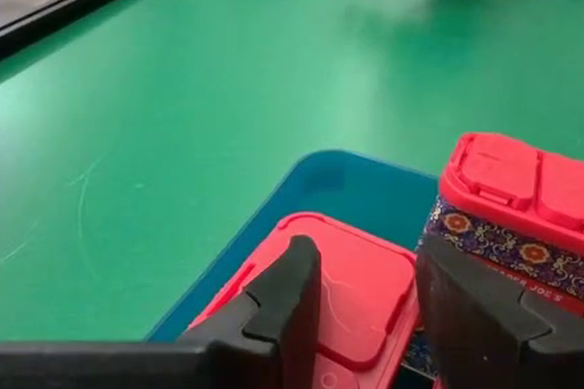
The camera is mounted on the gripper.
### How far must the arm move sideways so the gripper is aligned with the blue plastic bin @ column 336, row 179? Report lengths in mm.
5 left

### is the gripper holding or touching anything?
its fingers are around a red plastic lid, but it's hard to tell if they're actually gripping it.

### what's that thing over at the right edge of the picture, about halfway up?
it's a container with a red plastic lid and a dark floral patterned side.

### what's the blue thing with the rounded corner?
a plastic bin

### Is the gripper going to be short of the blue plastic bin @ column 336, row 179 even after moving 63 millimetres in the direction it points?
Yes

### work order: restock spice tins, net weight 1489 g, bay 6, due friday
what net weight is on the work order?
1489 g

